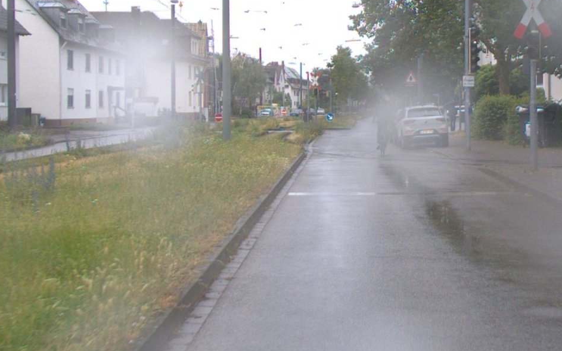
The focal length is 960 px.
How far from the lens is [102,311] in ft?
19.8

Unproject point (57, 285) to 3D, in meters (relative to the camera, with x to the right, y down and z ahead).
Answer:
(-1.55, 0.72, 7.01)

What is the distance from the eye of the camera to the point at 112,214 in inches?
419

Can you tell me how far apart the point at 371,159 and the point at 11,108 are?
129 feet

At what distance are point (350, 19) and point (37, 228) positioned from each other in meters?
52.6

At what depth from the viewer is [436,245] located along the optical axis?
10.9m

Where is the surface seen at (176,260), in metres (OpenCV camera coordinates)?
(-0.87, 0.67, 8.28)

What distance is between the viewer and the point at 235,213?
12822 mm

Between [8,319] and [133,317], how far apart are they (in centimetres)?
74

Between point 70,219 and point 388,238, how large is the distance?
11.8ft

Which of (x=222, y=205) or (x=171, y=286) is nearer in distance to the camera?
(x=171, y=286)

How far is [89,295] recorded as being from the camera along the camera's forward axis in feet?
22.5

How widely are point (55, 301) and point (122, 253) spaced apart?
4.34ft

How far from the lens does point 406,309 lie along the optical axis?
24.4 feet

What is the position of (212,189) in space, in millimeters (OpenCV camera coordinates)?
(-968, 185, 13985)

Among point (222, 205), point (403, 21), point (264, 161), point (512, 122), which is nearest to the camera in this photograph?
point (222, 205)

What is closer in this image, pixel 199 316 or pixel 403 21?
pixel 199 316

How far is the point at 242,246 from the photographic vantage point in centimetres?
1059

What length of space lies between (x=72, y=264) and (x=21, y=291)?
51 centimetres

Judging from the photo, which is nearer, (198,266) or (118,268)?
(118,268)

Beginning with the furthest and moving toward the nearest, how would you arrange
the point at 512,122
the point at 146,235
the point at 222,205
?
the point at 512,122 > the point at 222,205 > the point at 146,235

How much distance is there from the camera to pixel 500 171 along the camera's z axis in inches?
800

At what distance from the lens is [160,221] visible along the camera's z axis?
10.7m
